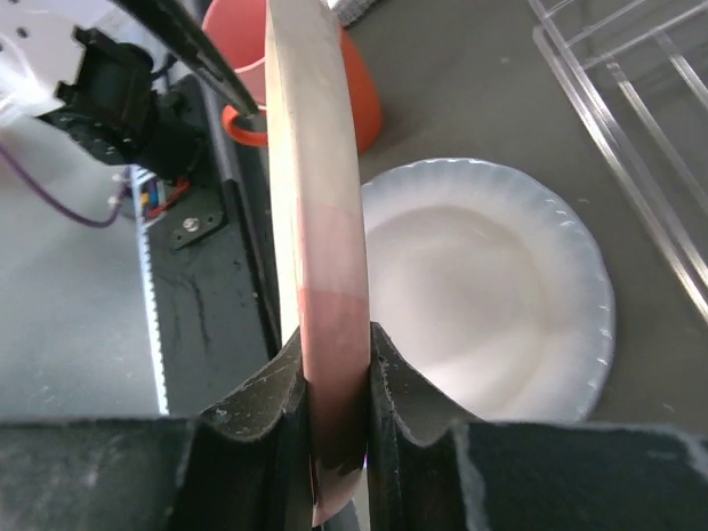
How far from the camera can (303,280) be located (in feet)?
0.295

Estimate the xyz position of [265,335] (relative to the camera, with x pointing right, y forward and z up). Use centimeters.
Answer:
(-7.6, 38.4, -6.0)

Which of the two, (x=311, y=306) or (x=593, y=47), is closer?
(x=311, y=306)

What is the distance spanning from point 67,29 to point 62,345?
0.337 meters

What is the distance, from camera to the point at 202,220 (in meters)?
0.437

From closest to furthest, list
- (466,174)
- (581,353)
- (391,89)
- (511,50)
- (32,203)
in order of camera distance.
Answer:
(581,353), (466,174), (511,50), (391,89), (32,203)

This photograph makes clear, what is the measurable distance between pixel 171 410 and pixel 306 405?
362 millimetres

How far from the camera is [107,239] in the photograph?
0.506 metres

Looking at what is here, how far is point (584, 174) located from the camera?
11.79 inches

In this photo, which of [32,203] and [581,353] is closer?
[581,353]

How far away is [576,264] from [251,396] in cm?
22.6

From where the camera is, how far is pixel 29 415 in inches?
19.32

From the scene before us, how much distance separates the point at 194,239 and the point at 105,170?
0.201 meters

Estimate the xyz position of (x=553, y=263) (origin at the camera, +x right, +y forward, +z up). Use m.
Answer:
(0.118, 0.264, 0.001)

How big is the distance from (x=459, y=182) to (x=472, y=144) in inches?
2.32

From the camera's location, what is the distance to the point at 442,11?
0.381 m

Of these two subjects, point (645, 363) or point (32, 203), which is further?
point (32, 203)

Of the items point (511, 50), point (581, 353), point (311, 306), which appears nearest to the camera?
point (311, 306)

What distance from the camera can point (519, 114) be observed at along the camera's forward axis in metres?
0.329

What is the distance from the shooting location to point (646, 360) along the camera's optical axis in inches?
10.20

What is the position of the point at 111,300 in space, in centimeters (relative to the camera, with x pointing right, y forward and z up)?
(-26.0, 47.7, -3.8)

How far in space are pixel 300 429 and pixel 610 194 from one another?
289 millimetres

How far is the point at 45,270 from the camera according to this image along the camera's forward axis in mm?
548
